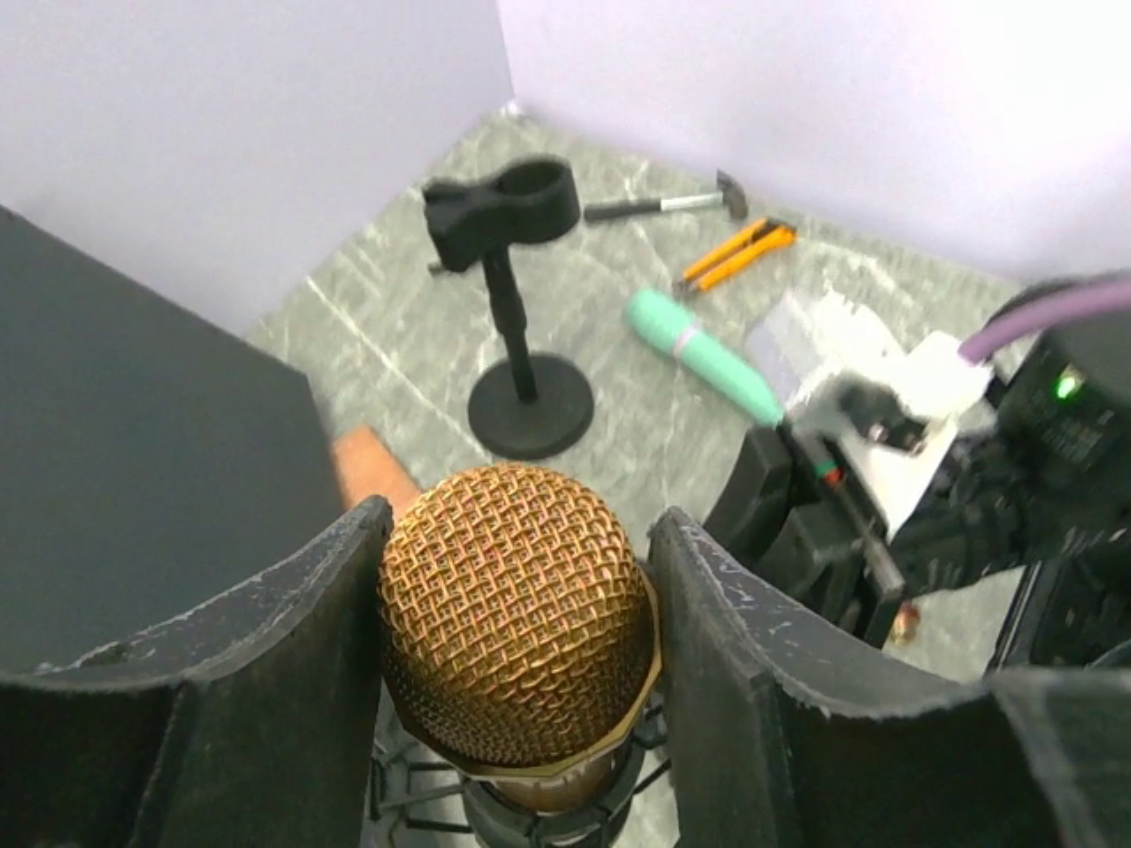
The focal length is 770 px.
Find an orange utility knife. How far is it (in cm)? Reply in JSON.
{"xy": [766, 237], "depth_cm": 74.7}
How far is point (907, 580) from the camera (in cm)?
26.5
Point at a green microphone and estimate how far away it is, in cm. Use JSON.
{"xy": [661, 318], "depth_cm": 67.2}
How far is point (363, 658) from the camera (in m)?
0.107
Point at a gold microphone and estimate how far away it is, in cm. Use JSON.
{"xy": [516, 592], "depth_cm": 11.0}
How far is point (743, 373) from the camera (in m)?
0.634
